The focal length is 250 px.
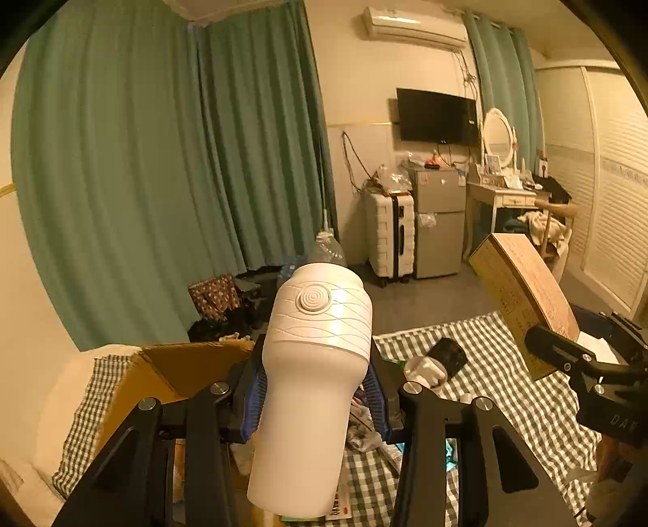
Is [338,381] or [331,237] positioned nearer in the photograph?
[338,381]

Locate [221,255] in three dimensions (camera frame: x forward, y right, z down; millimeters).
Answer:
(1922, -751, -179)

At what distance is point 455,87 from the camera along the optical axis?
134.1cm

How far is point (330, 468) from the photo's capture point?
2.70 inches

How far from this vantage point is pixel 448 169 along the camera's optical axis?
1.394 meters

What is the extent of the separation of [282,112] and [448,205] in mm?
1385

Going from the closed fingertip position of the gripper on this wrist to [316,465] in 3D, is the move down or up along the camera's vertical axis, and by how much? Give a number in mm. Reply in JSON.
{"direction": "down", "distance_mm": 29}

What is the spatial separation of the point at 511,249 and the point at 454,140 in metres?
2.008

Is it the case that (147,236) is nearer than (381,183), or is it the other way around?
(147,236)

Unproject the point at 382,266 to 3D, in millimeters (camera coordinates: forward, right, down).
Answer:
(1686, 478, -77)

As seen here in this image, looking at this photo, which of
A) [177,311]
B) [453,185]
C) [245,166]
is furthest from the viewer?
[245,166]

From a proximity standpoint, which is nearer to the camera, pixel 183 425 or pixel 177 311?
pixel 183 425

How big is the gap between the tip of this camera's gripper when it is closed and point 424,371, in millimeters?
317

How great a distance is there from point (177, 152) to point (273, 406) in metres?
1.678

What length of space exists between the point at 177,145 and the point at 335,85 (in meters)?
1.210

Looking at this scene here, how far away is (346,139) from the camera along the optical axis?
1.655m

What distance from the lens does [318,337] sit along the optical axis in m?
0.082

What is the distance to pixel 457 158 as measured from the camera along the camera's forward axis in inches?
64.74

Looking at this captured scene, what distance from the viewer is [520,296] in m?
0.121

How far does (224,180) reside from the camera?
5.914 feet

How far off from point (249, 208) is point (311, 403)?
2.051 m

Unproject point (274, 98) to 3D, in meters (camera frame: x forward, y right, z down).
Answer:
(1.540, -0.301, -1.378)

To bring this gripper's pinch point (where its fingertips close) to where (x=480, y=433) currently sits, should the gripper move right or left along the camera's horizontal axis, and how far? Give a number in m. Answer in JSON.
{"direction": "right", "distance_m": 0.049}

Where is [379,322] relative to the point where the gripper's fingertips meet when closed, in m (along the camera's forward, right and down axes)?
(1.317, 0.392, 0.231)

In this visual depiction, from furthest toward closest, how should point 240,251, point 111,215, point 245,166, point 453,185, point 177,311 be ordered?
point 240,251 → point 245,166 → point 453,185 → point 177,311 → point 111,215

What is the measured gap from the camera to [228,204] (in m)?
1.898

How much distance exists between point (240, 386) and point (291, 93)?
80.55 inches
